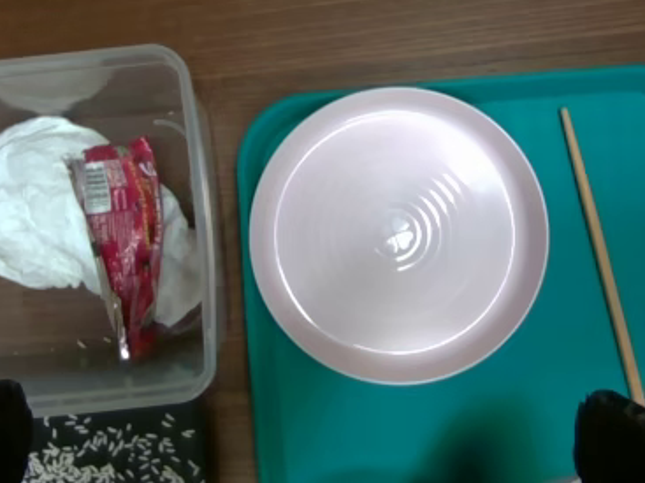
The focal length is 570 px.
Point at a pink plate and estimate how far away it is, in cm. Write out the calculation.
Position in the image: (399, 229)
Edges: (250, 236), (547, 236)
Apparent size = 547 − 250 = 297 px
Actual size ≈ 19.0 cm
Distance from the camera = focal length × actual size / apparent size = 570 × 19.0 / 297 = 36.5 cm
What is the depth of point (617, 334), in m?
0.370
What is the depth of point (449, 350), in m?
0.368
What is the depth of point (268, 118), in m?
0.376
